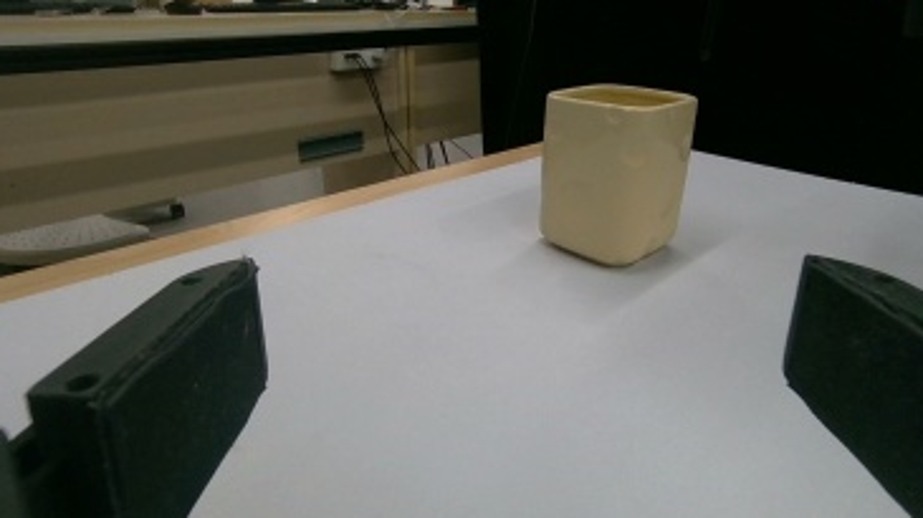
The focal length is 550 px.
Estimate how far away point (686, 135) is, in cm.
36.3
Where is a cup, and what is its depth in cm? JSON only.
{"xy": [615, 125], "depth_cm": 33.4}
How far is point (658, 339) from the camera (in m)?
0.30
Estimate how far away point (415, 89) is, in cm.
170.3
